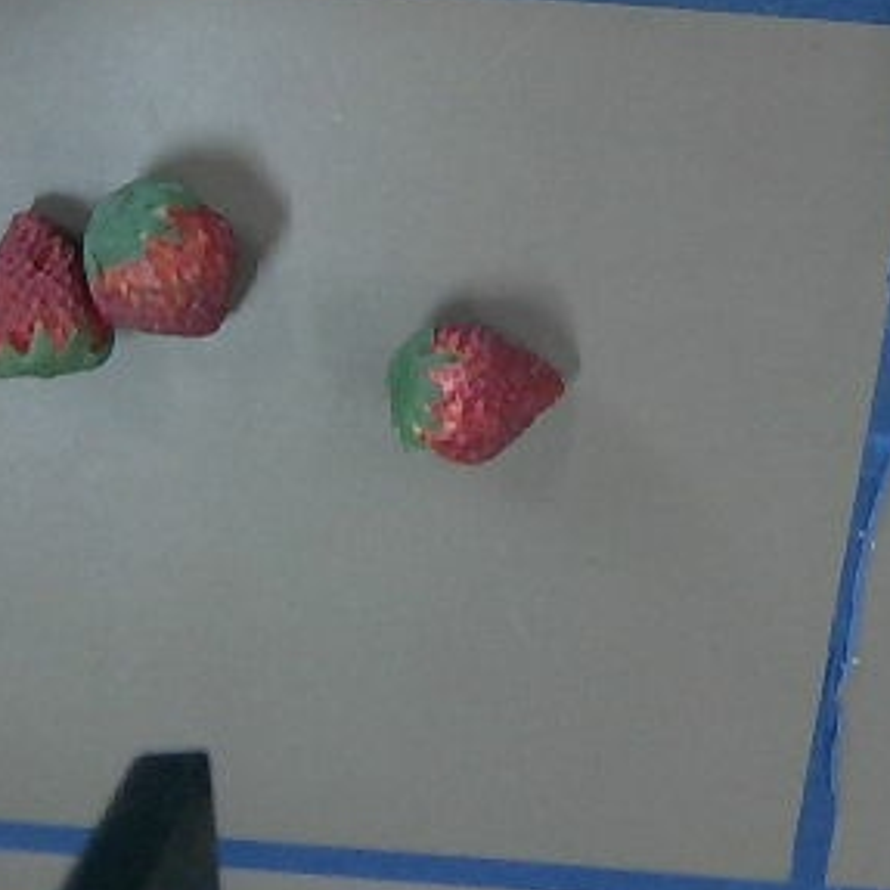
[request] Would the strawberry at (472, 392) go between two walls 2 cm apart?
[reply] nope
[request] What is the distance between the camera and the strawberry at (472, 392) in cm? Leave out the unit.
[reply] 30.8
